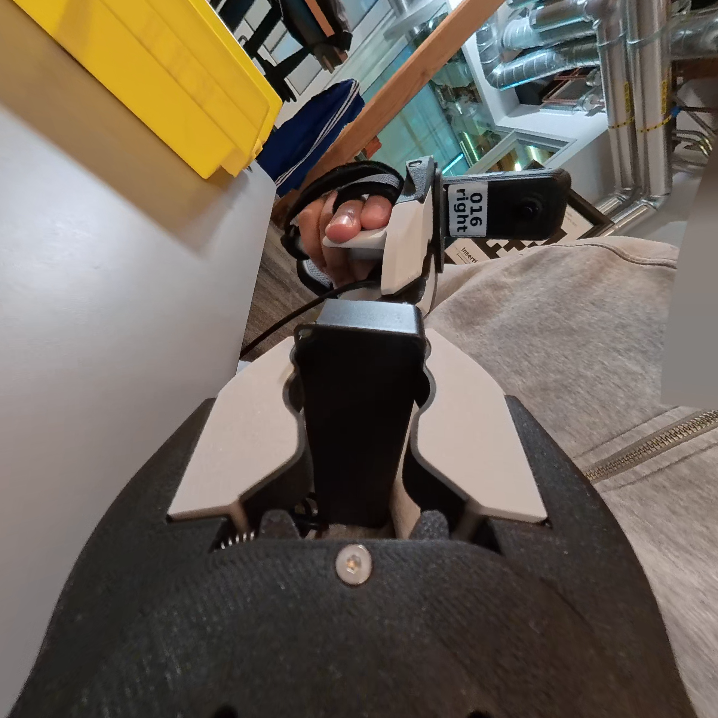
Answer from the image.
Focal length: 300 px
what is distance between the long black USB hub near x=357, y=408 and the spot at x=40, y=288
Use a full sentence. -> The vector from the long black USB hub near x=357, y=408 to the spot at x=40, y=288 has a length of 146 millimeters.
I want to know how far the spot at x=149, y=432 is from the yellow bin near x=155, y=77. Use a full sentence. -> Measured in 3D, the distance from the spot at x=149, y=432 to the yellow bin near x=155, y=77 is 318 millimeters.
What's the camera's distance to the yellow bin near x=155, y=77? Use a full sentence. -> The camera depth at the yellow bin near x=155, y=77 is 263 millimeters.
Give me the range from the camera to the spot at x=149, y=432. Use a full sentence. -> The z-distance from the camera to the spot at x=149, y=432 is 132 millimeters.
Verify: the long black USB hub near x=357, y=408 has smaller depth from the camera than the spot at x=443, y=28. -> yep
